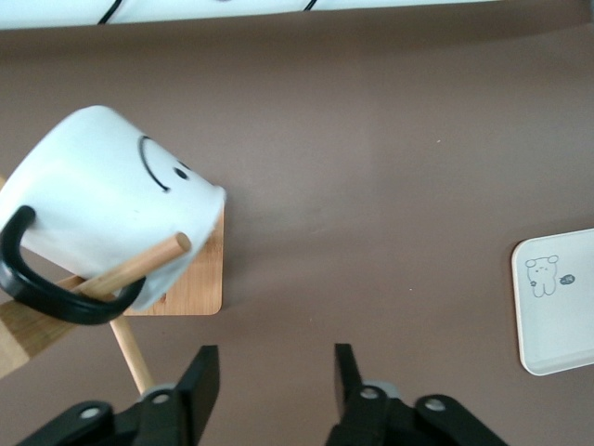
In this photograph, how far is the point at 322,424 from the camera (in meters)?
0.51

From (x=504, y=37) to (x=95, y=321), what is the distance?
639 millimetres

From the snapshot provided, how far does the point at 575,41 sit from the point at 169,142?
0.63 metres

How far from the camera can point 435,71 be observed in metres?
0.52

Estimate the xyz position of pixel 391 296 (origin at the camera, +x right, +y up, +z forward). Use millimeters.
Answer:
(132, -101, 521)

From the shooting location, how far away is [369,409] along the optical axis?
0.350 feet

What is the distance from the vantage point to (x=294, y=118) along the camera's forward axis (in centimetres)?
48.5

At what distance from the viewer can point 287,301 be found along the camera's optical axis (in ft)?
1.62

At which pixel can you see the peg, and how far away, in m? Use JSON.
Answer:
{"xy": [139, 265], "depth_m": 0.152}

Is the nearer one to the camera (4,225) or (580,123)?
(4,225)

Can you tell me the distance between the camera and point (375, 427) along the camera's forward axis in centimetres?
9.4

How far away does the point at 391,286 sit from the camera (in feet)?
1.71

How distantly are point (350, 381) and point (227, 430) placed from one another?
442mm

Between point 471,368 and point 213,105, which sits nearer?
point 213,105

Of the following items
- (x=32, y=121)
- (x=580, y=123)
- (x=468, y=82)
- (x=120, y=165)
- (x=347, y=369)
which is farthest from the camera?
(x=580, y=123)

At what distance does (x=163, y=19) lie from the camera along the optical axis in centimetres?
45.2

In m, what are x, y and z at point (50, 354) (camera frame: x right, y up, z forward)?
(-0.312, -0.159, 0.445)

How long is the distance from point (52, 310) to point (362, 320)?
0.43m
